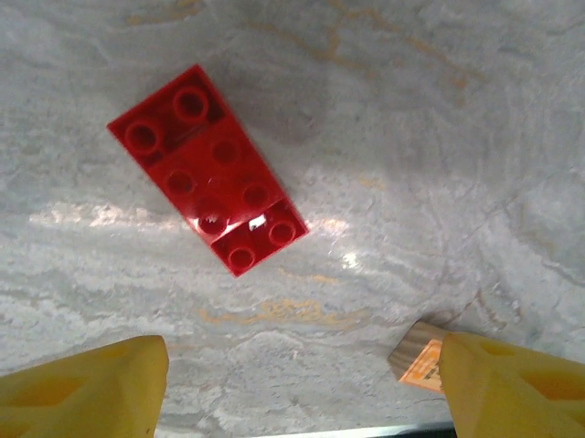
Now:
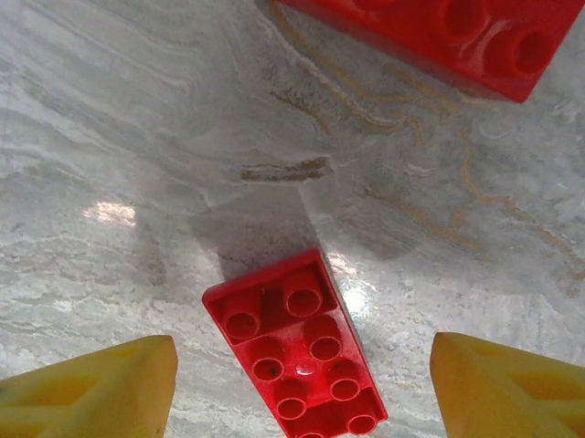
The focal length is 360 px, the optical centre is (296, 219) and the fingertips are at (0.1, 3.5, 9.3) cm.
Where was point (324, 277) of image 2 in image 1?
[207, 86]
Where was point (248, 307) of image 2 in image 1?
[145, 121]
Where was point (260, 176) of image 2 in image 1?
[143, 20]
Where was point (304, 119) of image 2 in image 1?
out of view
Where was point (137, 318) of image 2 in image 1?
[70, 186]
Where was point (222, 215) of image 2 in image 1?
[119, 65]
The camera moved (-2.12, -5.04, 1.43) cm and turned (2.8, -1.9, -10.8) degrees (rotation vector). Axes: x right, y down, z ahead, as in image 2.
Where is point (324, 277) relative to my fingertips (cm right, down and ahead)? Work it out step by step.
Same point in image 1: (207, 86)
Lens distortion: small
Corrected for the turn = (207, 86) rotated by (-2.8, 1.9, 10.8) degrees = (245, 94)
Parallax in y = 94 − 277 = -183 px
Pixels from centre = 94 − 219 = -125 px
Depth = (focal length × move down − pixels from centre × move ahead) / parallax = (360 × (-5.04) − (-125) × 1.43) / (-183) = (-1814.4 − (-178.75)) / (-183) = -1635.65 / (-183) = 8.9 cm
Right of the camera = (x − centre x) × depth / focal length = (324 − 296) × 8.9 / 360 = 0.7 cm
Down from the camera = (y − centre y) × depth / focal length = (277 − 219) × 8.9 / 360 = 1.4 cm
From the fingertips = (right, down, depth) − fingertips = (0.7, 1.4, 8.9) − (0.1, 3.5, 9.3) = (0.6, -2.1, -0.4) cm
Between the fingers? no
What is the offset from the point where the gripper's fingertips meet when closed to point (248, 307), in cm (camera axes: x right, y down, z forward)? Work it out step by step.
Same point in image 1: (145, 121)
Lens distortion: small
Corrected for the turn = (145, 121) rotated by (-2.8, 1.9, 10.8) degrees = (179, 116)
Parallax in y = 116 − 307 = -191 px
Pixels from centre = 116 − 219 = -103 px
Depth = (focal length × move down − pixels from centre × move ahead) / parallax = (360 × (-5.04) − (-103) × 1.43) / (-191) = (-1814.4 − (-147.29)) / (-191) = -1667.11 / (-191) = 8.7 cm
Right of the camera = (x − centre x) × depth / focal length = (248 − 296) × 8.7 / 360 = -1.2 cm
Down from the camera = (y − centre y) × depth / focal length = (307 − 219) × 8.7 / 360 = 2.1 cm
From the fingertips = (right, down, depth) − fingertips = (-1.2, 2.1, 8.7) − (0.1, 3.5, 9.3) = (-1.3, -1.4, -0.6) cm
Between the fingers? maybe
